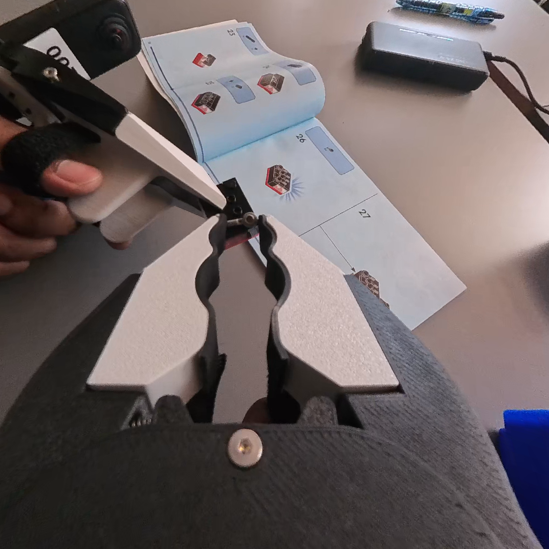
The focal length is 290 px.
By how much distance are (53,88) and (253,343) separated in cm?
17.8

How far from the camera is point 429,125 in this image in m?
0.299

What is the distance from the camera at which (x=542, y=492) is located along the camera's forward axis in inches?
6.41

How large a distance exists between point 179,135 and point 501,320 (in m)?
0.295

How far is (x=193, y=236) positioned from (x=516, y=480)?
0.686 feet

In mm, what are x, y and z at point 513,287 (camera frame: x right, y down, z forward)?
(183, 7, 251)

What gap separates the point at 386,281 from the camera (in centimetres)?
23.1

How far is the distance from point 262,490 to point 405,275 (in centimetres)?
21.5

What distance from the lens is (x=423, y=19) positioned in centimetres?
36.9

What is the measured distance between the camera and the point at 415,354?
3.09 inches

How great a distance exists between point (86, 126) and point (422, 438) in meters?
0.180

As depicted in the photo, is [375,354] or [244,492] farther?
[375,354]

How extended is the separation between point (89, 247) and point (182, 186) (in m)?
0.101

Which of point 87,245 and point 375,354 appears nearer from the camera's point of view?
point 375,354

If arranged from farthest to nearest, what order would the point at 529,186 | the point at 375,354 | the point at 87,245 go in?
1. the point at 529,186
2. the point at 87,245
3. the point at 375,354

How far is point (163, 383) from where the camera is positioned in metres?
0.065

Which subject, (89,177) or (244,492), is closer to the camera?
(244,492)

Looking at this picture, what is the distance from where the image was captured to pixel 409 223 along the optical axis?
0.834 feet

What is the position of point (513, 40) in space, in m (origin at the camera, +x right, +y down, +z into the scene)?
(0.303, -0.303, 0.382)

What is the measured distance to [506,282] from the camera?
0.826 ft

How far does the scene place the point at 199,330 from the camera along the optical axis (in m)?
0.077

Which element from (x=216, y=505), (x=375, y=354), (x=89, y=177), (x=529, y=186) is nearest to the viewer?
(x=216, y=505)

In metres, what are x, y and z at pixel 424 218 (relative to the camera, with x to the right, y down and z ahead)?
(0.124, -0.050, 0.259)
